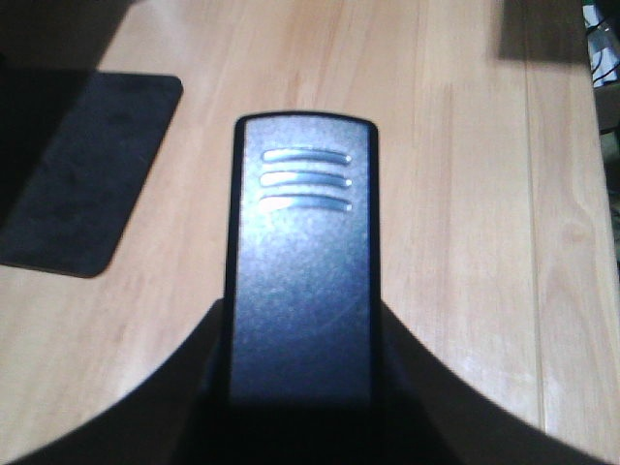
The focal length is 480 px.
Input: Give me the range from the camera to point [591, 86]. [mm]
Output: 316 mm
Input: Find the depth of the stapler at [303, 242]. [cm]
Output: 9.0 cm
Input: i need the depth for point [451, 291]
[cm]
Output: 26.7 cm
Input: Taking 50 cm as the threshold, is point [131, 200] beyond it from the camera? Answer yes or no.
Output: No
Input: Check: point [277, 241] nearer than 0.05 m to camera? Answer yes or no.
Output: No
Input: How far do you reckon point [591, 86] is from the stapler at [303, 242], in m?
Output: 0.309 m
